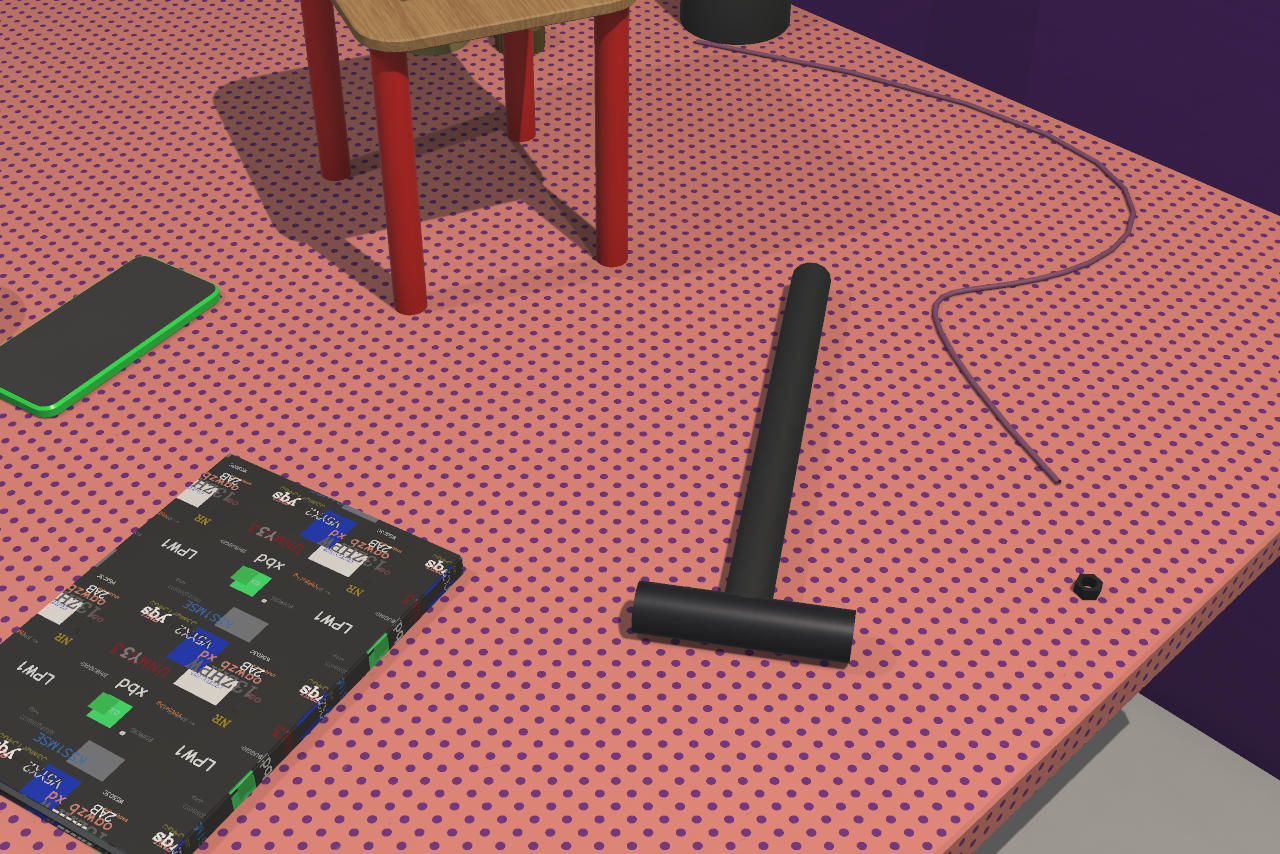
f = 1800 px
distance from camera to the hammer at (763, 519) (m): 0.944
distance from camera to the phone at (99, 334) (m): 1.091
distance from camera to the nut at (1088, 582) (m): 0.942
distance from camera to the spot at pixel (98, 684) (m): 0.868
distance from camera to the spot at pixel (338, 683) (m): 0.871
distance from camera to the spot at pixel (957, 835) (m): 0.820
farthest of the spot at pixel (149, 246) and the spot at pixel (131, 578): spot at pixel (149, 246)
